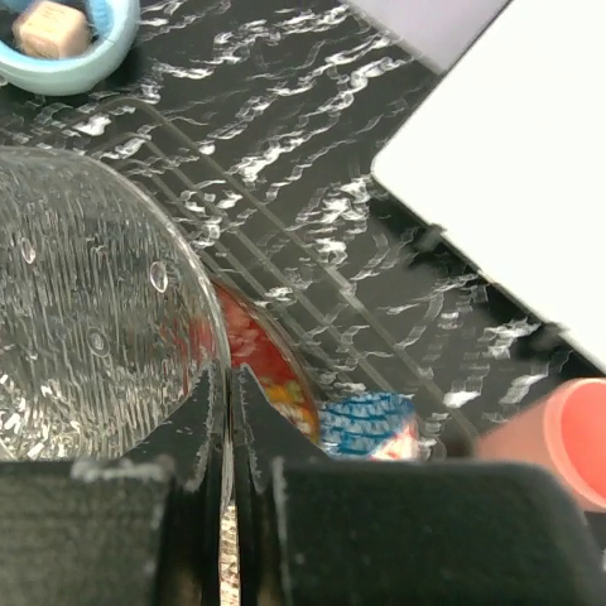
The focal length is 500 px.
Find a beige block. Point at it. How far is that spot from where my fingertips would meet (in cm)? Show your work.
Where the fingertips would meet: pixel (228, 373), depth ≈ 14.9 cm
Beige block: pixel (51, 30), depth ≈ 53.8 cm
Ahead = object depth − fingertip depth = 53.8 − 14.9 = 38.9 cm
Right of the fingertips ≈ -20.0 cm
Down from the fingertips ≈ -32.5 cm
Total distance = √(ahead² + right² + down²) = √(38.9² + (-20.0)² + (-32.5)²) = 54.5 cm
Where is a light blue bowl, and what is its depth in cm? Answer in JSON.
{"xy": [116, 18], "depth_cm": 55.0}
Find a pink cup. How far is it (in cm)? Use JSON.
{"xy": [576, 434], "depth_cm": 38.0}
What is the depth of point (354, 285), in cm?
50.1
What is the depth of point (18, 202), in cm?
17.5
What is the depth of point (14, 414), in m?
0.204
